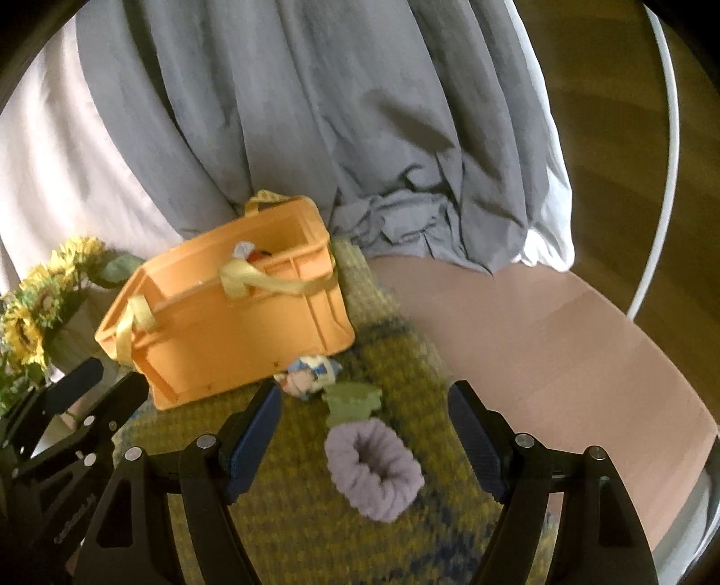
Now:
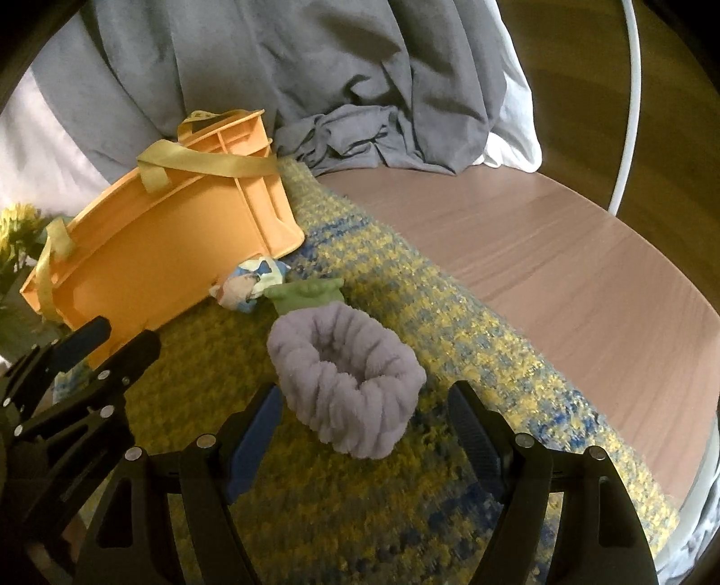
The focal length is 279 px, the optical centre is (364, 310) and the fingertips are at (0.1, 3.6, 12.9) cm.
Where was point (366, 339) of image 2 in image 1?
[391, 453]
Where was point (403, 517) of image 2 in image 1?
[395, 560]
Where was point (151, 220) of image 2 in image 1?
[227, 315]
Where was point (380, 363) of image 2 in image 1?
[397, 471]
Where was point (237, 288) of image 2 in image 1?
[299, 383]
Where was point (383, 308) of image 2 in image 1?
[409, 415]
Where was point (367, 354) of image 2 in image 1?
[390, 463]
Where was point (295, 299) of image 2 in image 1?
[344, 406]
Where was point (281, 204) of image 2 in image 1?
[338, 310]
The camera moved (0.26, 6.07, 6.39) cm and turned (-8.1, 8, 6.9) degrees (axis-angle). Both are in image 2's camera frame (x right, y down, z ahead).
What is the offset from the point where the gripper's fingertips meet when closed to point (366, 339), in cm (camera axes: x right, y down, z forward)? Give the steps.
Same point in image 1: (391, 453)
Lens distortion: too large to triangulate
Depth by eye ≈ 12.7 cm
Right of the camera = (x - centre x) × depth / focal length = (366 - 364) × 12.7 / 279 = 0.1 cm
Down from the camera = (y - centre y) × depth / focal length = (339 - 310) × 12.7 / 279 = 1.3 cm
From the fingertips = (right, down, depth) - fingertips = (0.1, 1.3, 12.7) - (0.1, 3.6, 12.9) = (0.0, -2.3, -0.2) cm
Is that point where the fingertips would close? no
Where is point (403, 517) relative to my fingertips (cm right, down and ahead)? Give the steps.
Same point in image 1: (395, 560)
Lens distortion: too large to triangulate
Depth by eye ≈ 11.1 cm
Right of the camera ≈ 2.0 cm
Down from the camera ≈ 10.5 cm
From the fingertips = (right, down, depth) - fingertips = (2.0, 10.5, 11.1) - (0.1, 3.6, 12.9) = (1.9, 6.9, -1.8) cm
Is that point where the fingertips would close? no
